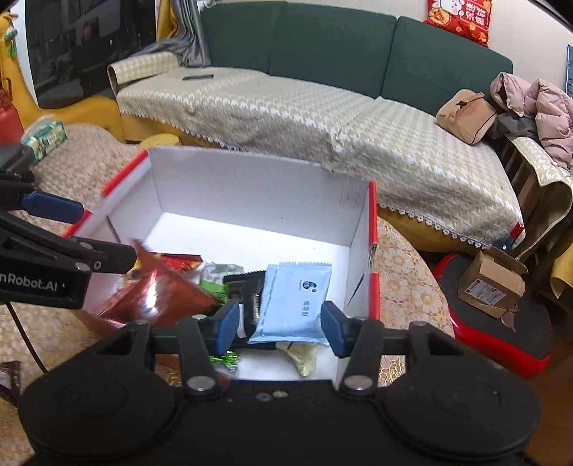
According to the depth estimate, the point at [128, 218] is 0.283 metres from the camera.
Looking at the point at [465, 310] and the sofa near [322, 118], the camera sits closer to the point at [465, 310].
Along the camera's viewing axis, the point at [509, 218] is 0.589 metres out.
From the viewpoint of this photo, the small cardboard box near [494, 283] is 0.582 metres away.
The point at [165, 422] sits 0.041 metres from the camera.
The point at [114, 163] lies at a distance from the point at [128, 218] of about 0.284 metres.
